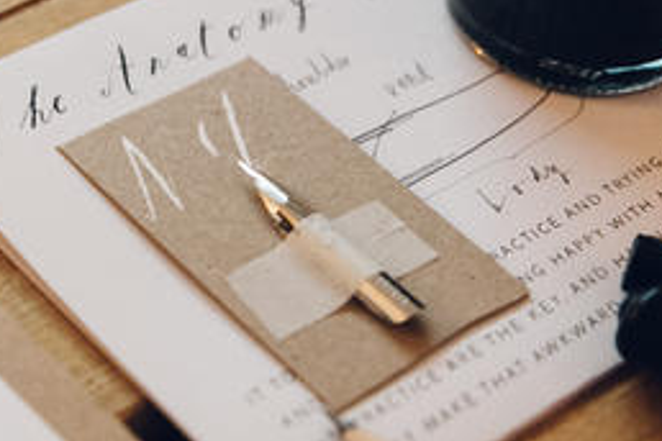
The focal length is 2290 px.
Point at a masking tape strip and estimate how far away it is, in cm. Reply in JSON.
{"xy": [324, 267], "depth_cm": 33.1}
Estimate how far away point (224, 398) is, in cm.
31.7
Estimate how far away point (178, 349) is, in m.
0.324
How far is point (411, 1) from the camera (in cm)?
38.1
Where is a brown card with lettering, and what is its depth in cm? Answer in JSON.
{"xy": [273, 265], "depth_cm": 33.2}
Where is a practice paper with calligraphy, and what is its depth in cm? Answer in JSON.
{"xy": [442, 144], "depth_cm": 35.4}
